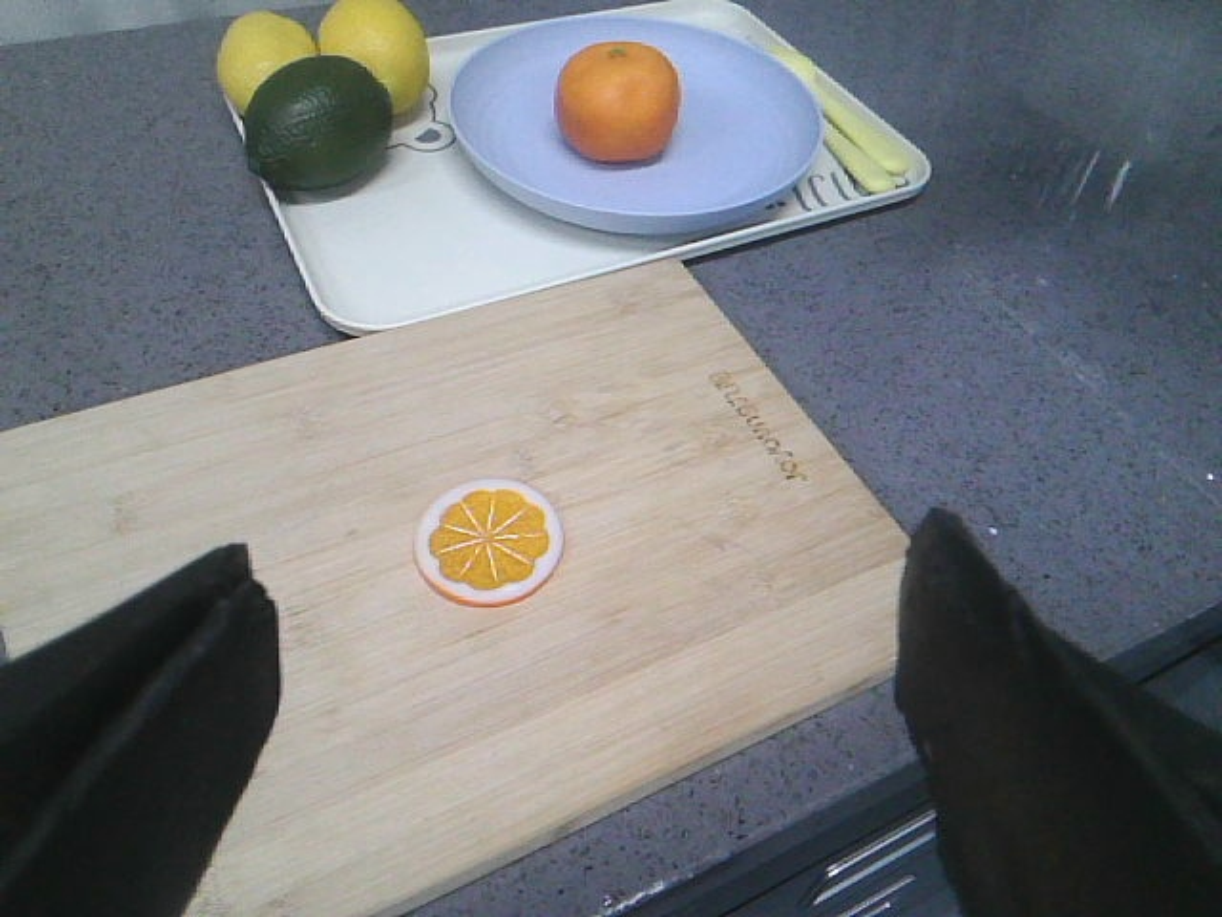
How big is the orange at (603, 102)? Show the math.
Real span ≈ 7.2 cm
Edges: (554, 102), (678, 102)
Span in pixels = 678 - 554 = 124 px
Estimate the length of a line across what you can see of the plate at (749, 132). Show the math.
Real span ≈ 21.9 cm
Edges: (451, 109), (820, 142)
Span in pixels = √((820 - 451)² + (142 - 109)²) = 370 px
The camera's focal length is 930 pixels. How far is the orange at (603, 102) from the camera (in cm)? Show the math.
Depth = focal length · real span / span in pixels = 930 · 7.2 / 124 = 54.0 cm
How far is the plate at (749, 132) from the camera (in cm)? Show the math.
Depth = focal length · real span / span in pixels = 930 · 21.9 / 370 = 55.0 cm
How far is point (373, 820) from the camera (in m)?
0.297
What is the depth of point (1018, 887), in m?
0.081
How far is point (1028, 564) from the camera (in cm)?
38.8
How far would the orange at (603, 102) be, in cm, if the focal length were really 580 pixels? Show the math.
Depth = focal length · real span / span in pixels = 580 · 7.2 / 124 = 33.7 cm
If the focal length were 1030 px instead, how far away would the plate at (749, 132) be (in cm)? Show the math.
Depth = focal length · real span / span in pixels = 1030 · 21.9 / 370 = 61.0 cm
